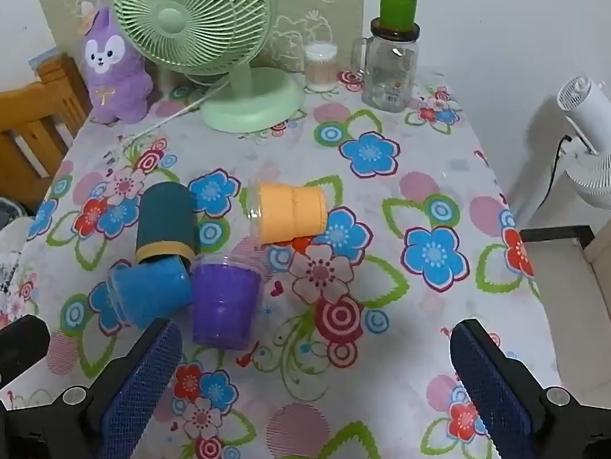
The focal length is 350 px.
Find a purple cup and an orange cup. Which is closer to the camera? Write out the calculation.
Purple cup: pixel (225, 286), depth ≈ 29.7 cm
Orange cup: pixel (284, 212), depth ≈ 34.7 cm
Comparison: 29.7 < 34.7
Answer: purple cup
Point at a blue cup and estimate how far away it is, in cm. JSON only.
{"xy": [147, 291], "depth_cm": 30.0}
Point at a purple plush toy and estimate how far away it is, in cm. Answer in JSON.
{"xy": [118, 82], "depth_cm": 48.4}
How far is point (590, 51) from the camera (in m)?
0.52
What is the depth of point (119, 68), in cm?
46.9
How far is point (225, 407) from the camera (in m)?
0.29
